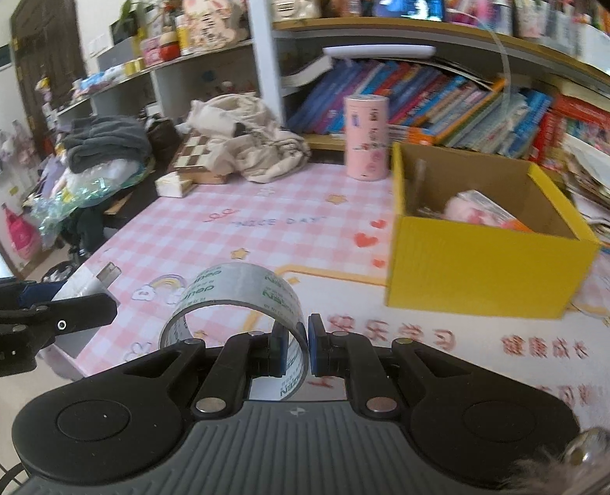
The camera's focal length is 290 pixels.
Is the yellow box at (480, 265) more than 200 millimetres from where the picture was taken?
yes
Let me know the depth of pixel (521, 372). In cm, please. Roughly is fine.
22 centimetres
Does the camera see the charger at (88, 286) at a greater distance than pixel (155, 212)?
no
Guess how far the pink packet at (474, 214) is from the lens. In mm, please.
309 millimetres
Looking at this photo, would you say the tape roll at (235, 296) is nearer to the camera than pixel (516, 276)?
yes
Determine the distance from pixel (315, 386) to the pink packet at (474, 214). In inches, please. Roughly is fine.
10 inches
